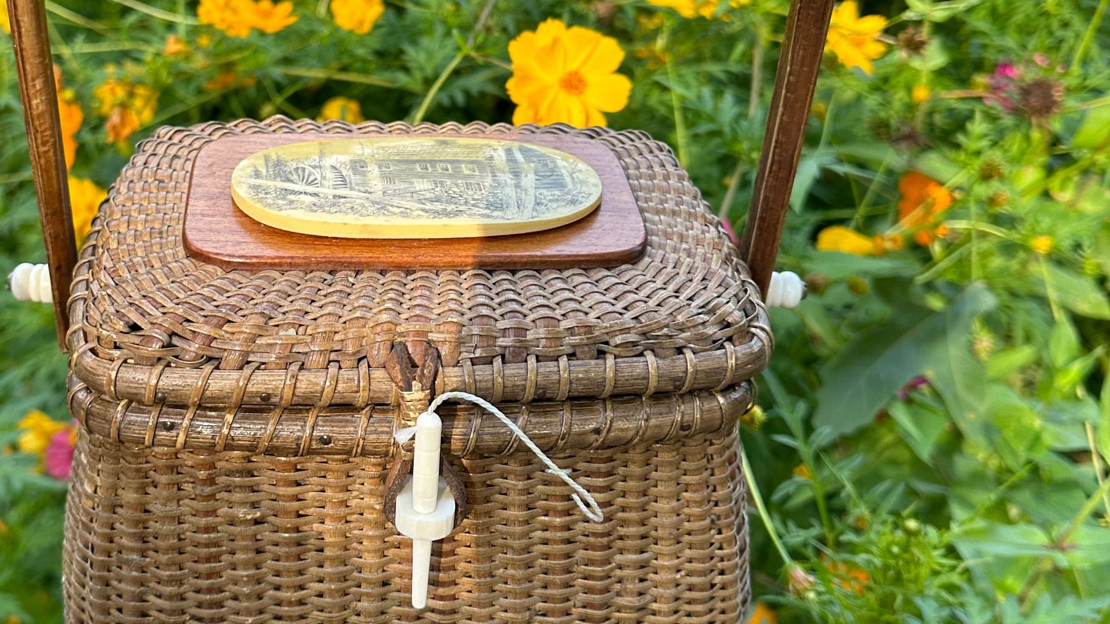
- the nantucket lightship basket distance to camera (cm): 33.5
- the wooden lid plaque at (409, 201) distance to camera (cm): 37.1
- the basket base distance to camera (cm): 36.1
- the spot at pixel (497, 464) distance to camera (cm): 35.2
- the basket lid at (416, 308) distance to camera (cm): 34.8
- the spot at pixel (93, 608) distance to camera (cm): 36.3
